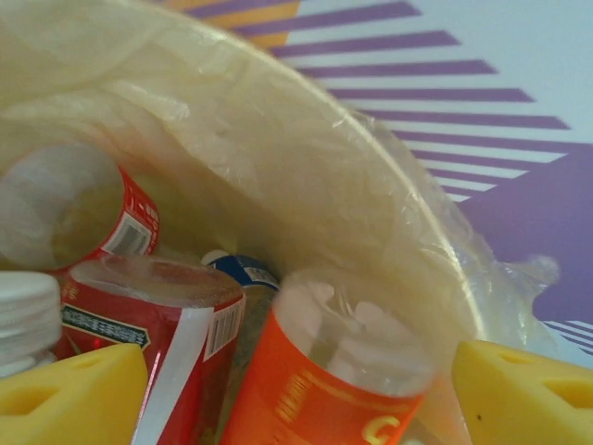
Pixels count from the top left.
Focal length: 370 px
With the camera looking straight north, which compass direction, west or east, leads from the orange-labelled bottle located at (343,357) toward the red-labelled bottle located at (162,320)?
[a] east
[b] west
b
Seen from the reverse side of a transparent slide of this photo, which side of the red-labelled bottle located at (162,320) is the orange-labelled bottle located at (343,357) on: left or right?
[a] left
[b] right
a
